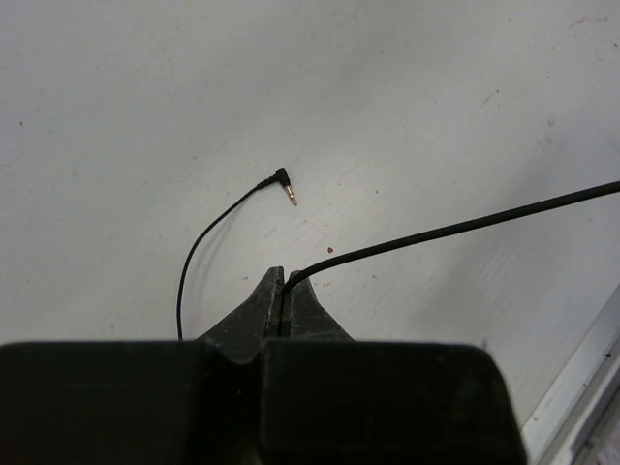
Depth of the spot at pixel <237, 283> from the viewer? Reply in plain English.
Looks like 10.4in.
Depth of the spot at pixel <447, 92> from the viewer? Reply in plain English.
Looks like 11.9in.
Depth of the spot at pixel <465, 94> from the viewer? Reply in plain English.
Looks like 11.9in.
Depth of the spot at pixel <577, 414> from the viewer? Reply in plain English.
Looks like 9.7in.
